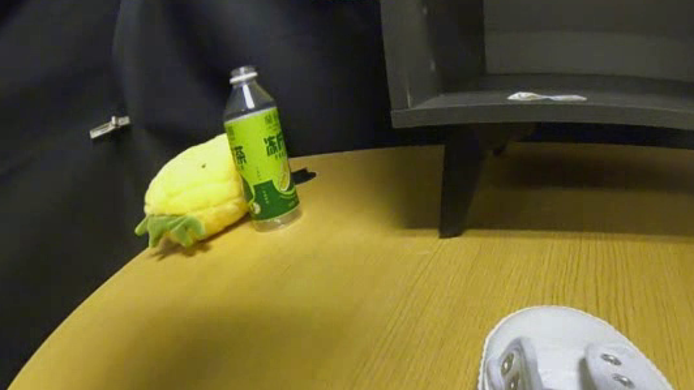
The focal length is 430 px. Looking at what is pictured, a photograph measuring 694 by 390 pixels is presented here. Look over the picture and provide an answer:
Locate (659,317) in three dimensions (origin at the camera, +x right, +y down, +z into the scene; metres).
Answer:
(0.188, 0.081, 0.198)

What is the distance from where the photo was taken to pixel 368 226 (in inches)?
16.96

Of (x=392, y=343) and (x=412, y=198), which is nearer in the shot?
(x=392, y=343)

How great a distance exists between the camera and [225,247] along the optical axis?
47.9 cm

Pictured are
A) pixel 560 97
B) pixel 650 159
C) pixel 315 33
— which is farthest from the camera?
pixel 315 33

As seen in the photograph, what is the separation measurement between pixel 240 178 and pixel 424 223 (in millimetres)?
223

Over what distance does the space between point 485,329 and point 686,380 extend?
0.410 ft

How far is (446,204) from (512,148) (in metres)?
0.30

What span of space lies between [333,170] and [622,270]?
490 millimetres

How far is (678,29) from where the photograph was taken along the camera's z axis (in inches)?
15.89

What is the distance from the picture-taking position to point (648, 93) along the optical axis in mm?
312

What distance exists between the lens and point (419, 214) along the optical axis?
0.43m

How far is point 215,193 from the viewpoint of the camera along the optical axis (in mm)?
507

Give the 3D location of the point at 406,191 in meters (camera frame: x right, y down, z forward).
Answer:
(0.070, -0.005, 0.509)

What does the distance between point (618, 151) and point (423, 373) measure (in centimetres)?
50.6

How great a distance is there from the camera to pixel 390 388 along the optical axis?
208 mm

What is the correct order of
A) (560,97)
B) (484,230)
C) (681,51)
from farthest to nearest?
(681,51), (484,230), (560,97)

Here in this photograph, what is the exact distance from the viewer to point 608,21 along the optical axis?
0.45 metres

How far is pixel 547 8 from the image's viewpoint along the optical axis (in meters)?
0.49

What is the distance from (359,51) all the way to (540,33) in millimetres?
284

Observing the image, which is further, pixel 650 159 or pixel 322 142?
pixel 322 142

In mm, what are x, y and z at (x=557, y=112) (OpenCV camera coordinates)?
(138, -72, 271)

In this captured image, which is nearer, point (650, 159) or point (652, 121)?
point (652, 121)
